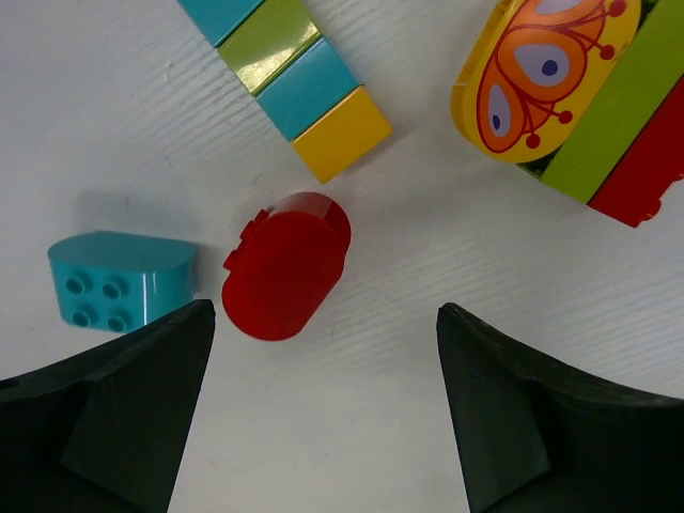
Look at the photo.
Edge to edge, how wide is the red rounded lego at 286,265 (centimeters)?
4.3
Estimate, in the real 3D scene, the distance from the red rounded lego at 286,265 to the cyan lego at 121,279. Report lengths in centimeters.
6.9
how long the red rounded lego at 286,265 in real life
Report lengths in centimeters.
6.7
